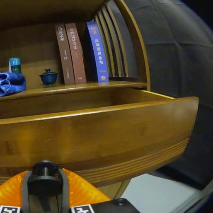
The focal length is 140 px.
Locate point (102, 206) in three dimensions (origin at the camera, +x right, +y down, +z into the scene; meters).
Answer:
(0.006, 0.070, 0.065)

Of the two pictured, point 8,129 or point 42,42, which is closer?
point 8,129

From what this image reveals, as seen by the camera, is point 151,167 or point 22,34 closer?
point 151,167

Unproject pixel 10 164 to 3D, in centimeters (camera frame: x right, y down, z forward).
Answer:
(-9.9, 7.6, 10.9)

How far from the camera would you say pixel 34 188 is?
88mm

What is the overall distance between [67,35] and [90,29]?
9.2 centimetres

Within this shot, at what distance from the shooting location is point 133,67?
93.1 cm

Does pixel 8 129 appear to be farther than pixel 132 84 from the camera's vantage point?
No

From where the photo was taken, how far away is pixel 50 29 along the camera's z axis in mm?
521

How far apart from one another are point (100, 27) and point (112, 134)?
0.53m

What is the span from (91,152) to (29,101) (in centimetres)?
25.2

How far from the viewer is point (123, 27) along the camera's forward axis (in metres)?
0.86

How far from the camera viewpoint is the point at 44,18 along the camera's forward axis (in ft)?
1.48

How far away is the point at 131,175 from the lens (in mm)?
178

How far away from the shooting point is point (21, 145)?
0.363ft

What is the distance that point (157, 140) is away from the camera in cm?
18.3

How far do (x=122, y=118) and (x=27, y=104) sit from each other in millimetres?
267
